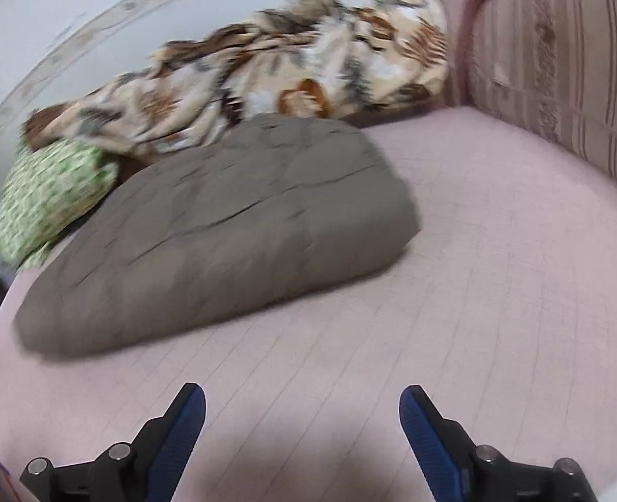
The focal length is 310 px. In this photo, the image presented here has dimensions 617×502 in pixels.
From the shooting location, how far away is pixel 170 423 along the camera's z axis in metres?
0.076

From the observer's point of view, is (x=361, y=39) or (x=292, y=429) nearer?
(x=292, y=429)

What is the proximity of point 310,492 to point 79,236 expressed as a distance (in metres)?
0.381

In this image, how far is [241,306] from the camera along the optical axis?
26.9 centimetres

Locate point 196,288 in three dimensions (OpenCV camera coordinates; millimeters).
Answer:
(-93, 29, 249)

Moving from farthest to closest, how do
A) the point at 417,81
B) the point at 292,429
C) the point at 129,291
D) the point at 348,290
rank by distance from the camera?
the point at 417,81 > the point at 348,290 > the point at 129,291 > the point at 292,429

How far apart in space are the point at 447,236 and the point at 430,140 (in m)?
0.283

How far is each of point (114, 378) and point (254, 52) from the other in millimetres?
674

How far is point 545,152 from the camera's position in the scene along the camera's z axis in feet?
1.321

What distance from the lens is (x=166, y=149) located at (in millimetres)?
597

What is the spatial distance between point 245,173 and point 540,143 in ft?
1.687

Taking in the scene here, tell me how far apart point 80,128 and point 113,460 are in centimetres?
75.5

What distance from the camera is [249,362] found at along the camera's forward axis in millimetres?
244

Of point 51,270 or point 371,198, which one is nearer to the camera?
point 371,198

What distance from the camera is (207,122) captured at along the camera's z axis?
0.601m

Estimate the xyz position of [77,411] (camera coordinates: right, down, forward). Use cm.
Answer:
(-25.4, 16.3, 24.0)

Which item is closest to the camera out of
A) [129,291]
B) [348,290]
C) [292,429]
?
[292,429]

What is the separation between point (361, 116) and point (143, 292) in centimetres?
54.9

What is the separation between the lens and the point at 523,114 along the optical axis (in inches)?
18.75

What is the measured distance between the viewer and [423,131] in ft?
1.779

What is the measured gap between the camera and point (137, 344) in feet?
0.973

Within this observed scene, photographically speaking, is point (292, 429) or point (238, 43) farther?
point (238, 43)

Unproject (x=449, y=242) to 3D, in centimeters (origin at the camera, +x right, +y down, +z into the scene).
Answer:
(14.0, -1.2, 29.2)
